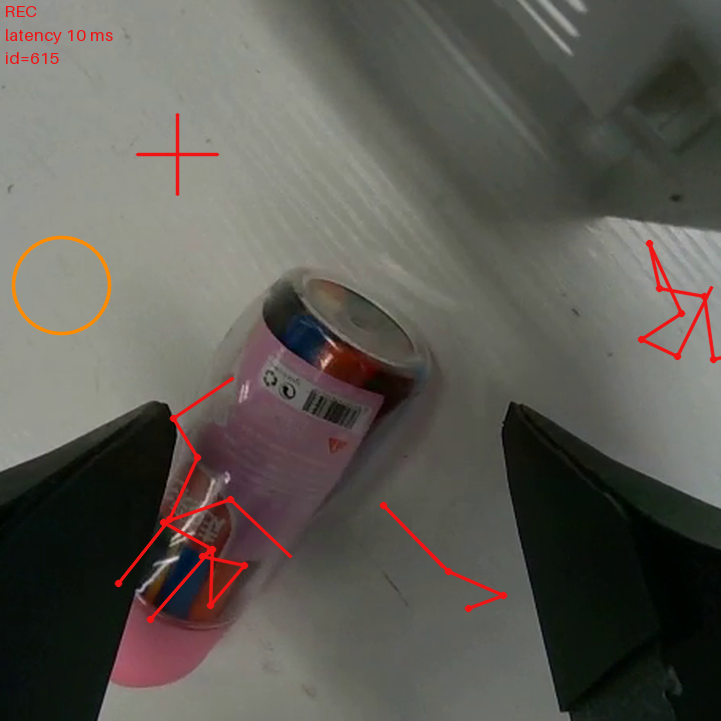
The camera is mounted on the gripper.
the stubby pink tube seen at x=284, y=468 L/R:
Left.
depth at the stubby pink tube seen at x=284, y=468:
141 millimetres.
